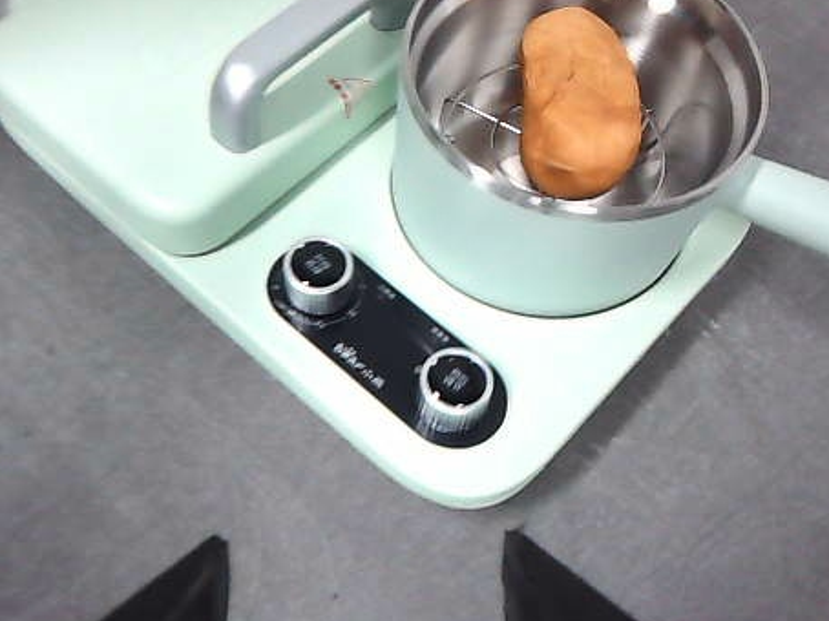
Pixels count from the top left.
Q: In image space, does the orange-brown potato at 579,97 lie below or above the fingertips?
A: Above.
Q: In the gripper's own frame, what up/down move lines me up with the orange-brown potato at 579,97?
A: Up 51mm.
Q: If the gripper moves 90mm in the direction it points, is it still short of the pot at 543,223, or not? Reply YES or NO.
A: YES.
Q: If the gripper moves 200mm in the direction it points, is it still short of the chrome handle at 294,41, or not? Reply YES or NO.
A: YES.
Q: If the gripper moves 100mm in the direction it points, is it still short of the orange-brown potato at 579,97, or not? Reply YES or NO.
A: YES.
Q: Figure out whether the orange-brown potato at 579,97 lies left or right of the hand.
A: Right.
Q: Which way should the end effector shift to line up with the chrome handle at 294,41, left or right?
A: Left.
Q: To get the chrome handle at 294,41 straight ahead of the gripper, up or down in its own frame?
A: Up.
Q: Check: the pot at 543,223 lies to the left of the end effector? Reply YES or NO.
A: NO.
